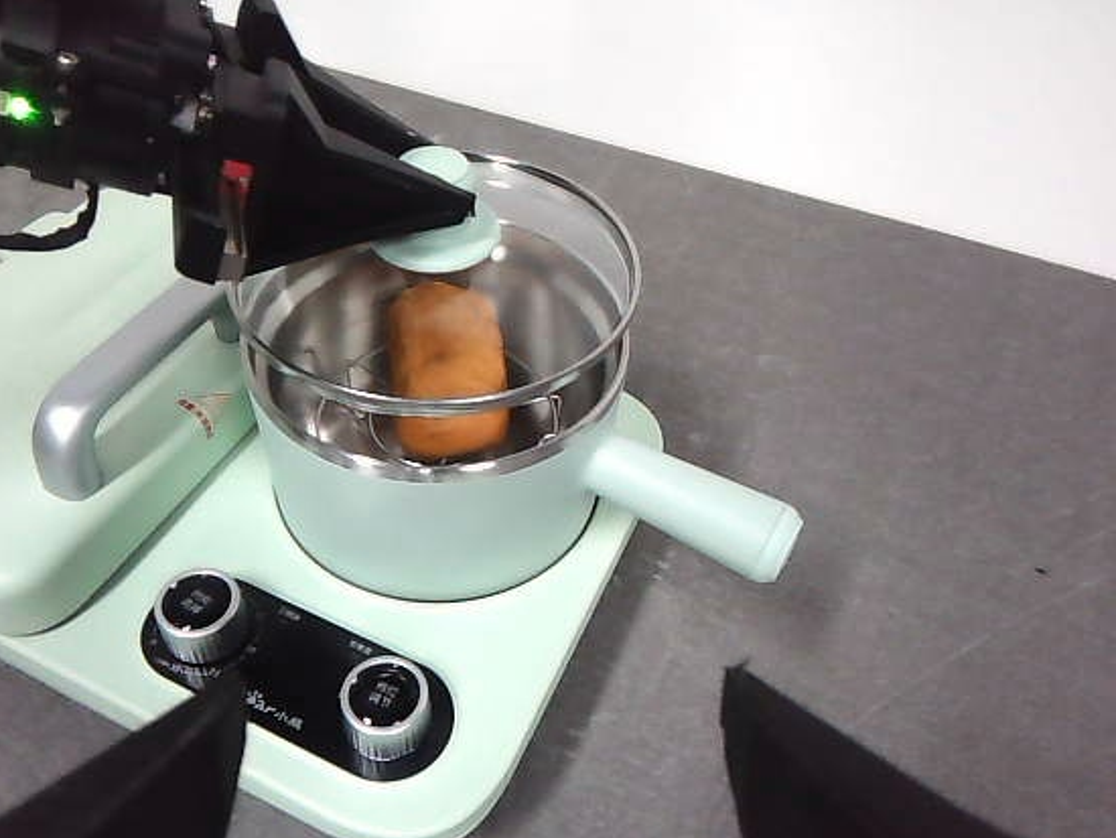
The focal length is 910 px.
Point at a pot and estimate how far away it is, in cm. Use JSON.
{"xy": [410, 526], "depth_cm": 34.8}
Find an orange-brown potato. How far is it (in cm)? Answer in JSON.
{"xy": [447, 337], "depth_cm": 36.7}
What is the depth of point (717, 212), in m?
0.684
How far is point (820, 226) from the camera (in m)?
0.675
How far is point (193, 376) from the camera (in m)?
0.417
